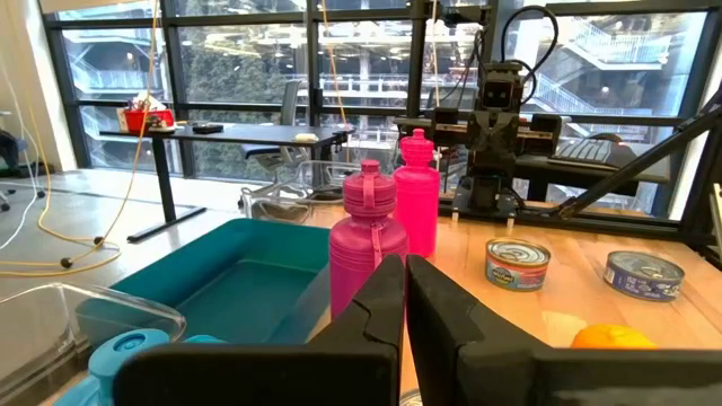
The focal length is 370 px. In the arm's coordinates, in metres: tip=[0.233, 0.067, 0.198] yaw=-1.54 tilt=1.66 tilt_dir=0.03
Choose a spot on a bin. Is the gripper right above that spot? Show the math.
Bin: pixel (244, 281)
Spot straight below the gripper: below the picture
Gap right in the picture ≈ -0.170 m
Gap up in the picture ≈ 0.355 m
Picture right, in the arm's axes = (cos(yaw), sin(yaw)) = (cos(-1.54), sin(-1.54)) = (0.031, -1.000)
Picture up, in the arm's axes = (-sin(yaw), cos(yaw)) = (1.000, 0.031)
Move = gap right × picture right + gap up × picture up = -0.170 × (0.031, -1.000) + 0.355 × (1.000, 0.031) = (0.350, 0.181) m
Goal = tip + move = (0.233, 0.067) + (0.350, 0.181) = (0.583, 0.248) m
Length of the move = √(0.350² + 0.181²) = 0.394 m
Lined up (within 0.02 m)? 0.394 ≥ 0.02, so no
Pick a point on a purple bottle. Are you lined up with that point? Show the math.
Purple bottle: pixel (369, 254)
Spot straight below the gripper: below the picture
Gap right in the picture ≈ -0.004 m
Gap up in the picture ≈ 0.185 m
Picture right, in the arm's axes = (cos(yaw), sin(yaw)) = (cos(-1.54), sin(-1.54)) = (0.031, -1.000)
Picture up, in the arm's axes = (-sin(yaw), cos(yaw)) = (1.000, 0.031)
Move = gap right × picture right + gap up × picture up = -0.004 × (0.031, -1.000) + 0.185 × (1.000, 0.031) = (0.185, 0.010) m
Goal = tip + move = (0.233, 0.067) + (0.185, 0.010) = (0.418, 0.077) m
Length of the move = √(0.185² + 0.010²) = 0.185 m
Lined up (within 0.02 m)? 0.185 ≥ 0.02, so no
